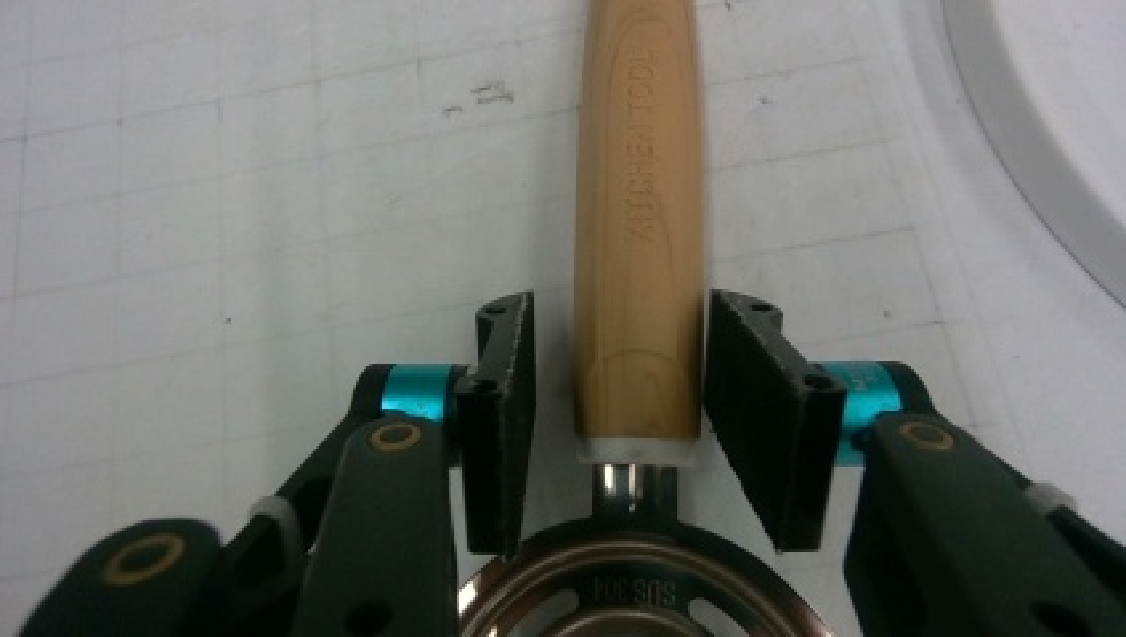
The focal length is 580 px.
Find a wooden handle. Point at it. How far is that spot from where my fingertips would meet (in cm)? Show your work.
Where the fingertips would meet: at (608, 351), depth ≈ 11.2 cm
Wooden handle: at (638, 264), depth ≈ 9.6 cm
Forward = object depth - fingertip depth = 9.6 - 11.2 = -1.6 cm
Right of the fingertips ≈ 0.4 cm
Down from the fingertips ≈ -1.5 cm
Straight-line distance = √(forward² + right² + down²) = √((-1.6)² + 0.4² + (-1.5)²) = 2.2 cm
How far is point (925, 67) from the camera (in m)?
0.120
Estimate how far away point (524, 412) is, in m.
0.081
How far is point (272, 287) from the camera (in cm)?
12.2
